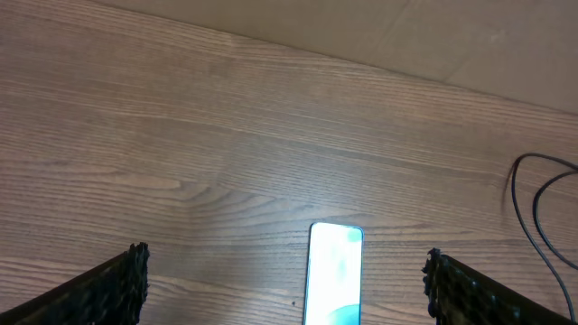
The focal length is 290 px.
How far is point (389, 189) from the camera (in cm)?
44.8
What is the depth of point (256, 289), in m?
0.379
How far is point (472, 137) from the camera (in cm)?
49.9
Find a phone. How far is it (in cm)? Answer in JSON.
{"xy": [336, 239], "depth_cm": 40.5}
